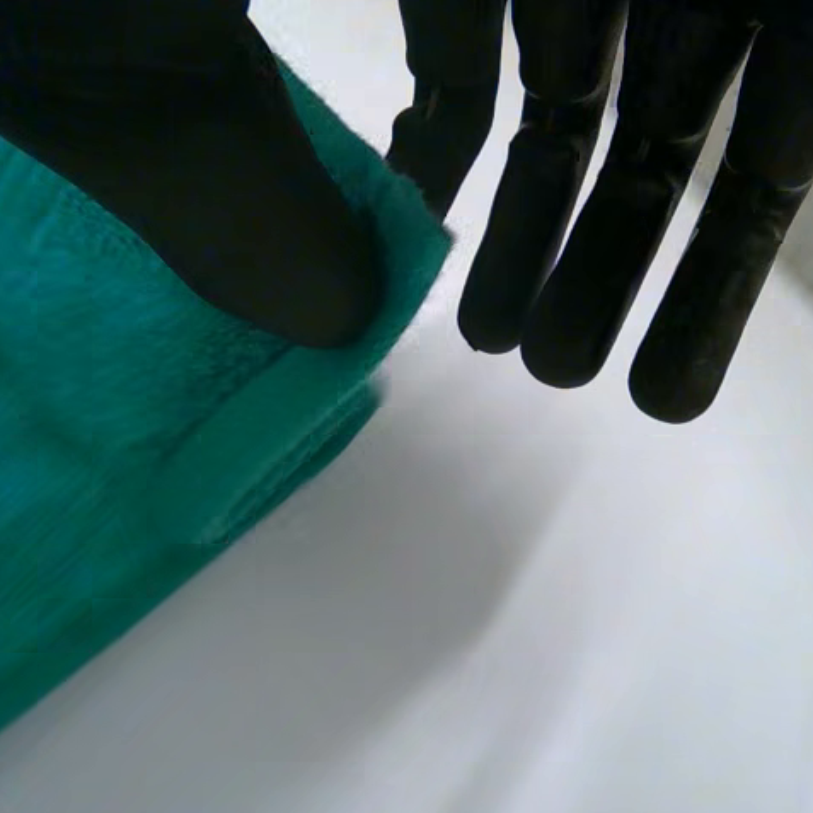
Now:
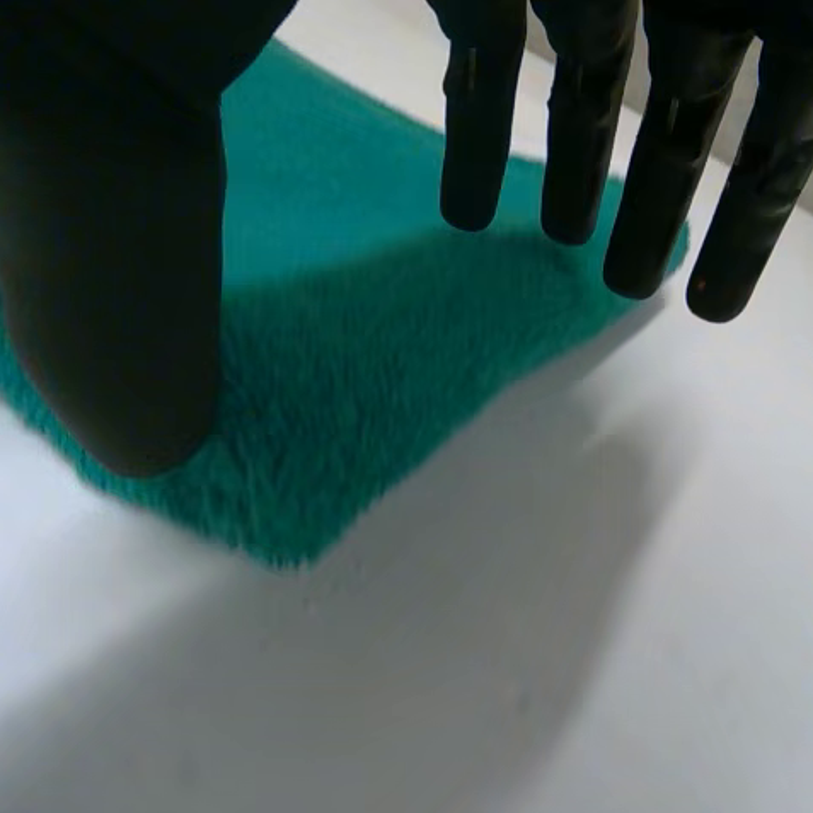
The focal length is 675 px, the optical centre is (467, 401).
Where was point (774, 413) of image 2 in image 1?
[466, 361]
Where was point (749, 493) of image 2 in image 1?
[400, 425]
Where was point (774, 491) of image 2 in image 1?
[426, 426]
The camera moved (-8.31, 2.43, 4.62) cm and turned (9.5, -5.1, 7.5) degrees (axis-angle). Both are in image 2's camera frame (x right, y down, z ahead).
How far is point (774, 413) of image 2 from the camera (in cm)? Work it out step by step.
Match in image 1: (466, 361)
Lens distortion: small
Corrected for the turn = (466, 361) rotated by (-9.5, 5.1, -7.5) degrees = (528, 470)
Shift in x = 528 - 774 = -246 px
Pixels from centre = 528 - 467 = 61 px
Depth = (focal length × move right - pixels from centre × move ahead) / shift = (675 × (-8.31) - 61 × 4.62) / (-246) = (-5609.25 - 281.82) / (-246) = -5891.07 / (-246) = 23.9 cm
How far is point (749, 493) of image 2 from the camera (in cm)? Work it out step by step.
Match in image 1: (400, 425)
Lens distortion: small
Corrected for the turn = (400, 425) rotated by (-9.5, 5.1, -7.5) degrees = (471, 543)
Shift in x = 471 - 749 = -278 px
Pixels from centre = 471 - 467 = 4 px
Depth = (focal length × move right - pixels from centre × move ahead) / shift = (675 × (-8.31) - 4 × 4.62) / (-278) = (-5609.25 - 18.48) / (-278) = -5627.73 / (-278) = 20.2 cm
